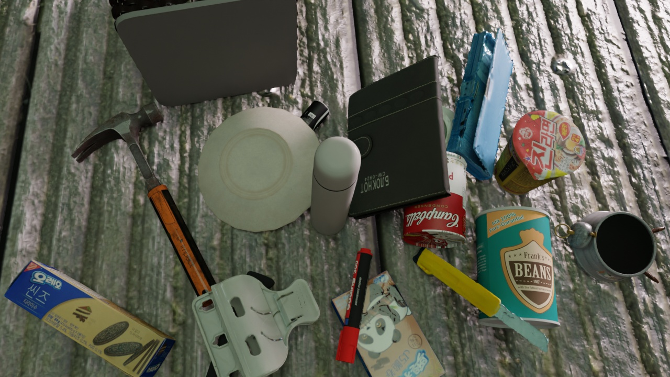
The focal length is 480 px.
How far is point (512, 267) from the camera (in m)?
0.59
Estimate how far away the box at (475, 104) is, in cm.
73.8
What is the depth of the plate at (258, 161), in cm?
69.3
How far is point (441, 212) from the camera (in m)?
0.64
